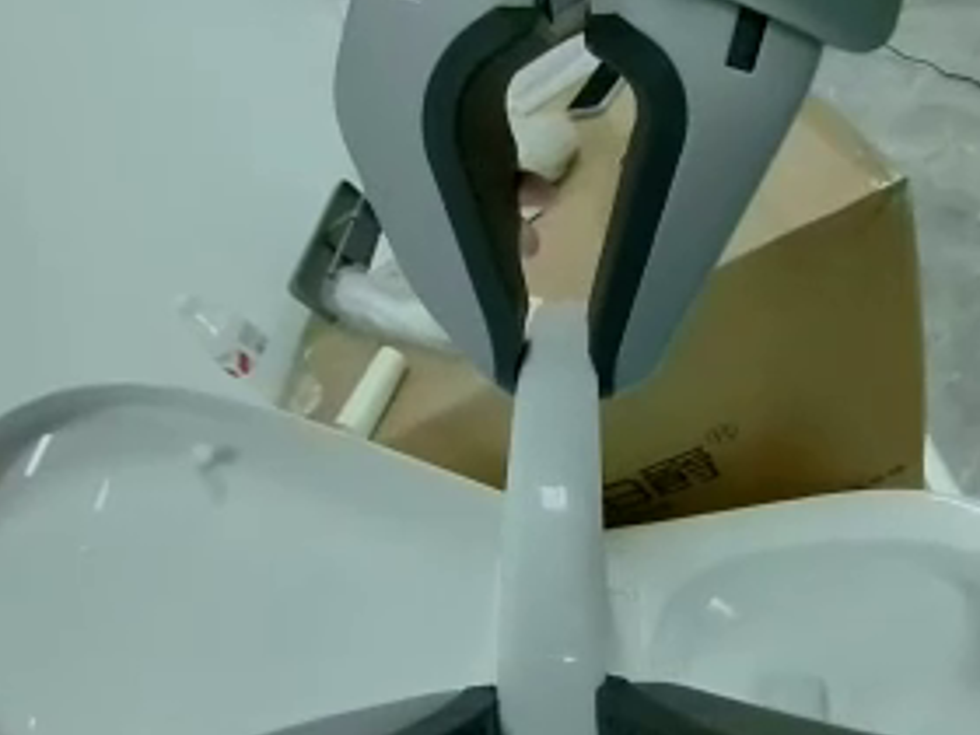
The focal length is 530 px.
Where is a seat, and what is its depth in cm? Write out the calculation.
Position in the image: (551, 554)
Edge pixels: (498, 670), (603, 670)
Size in the image = 603 - 498 = 105 px
Real size: about 2.3 cm
Distance = focal length * real size / size in the image = 530 * 2.3 / 105 = 11.6 cm
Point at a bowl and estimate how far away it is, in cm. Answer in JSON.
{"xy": [883, 628], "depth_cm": 50.4}
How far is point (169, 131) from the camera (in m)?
0.69
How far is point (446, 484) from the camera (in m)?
0.49
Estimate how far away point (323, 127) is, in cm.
104.1
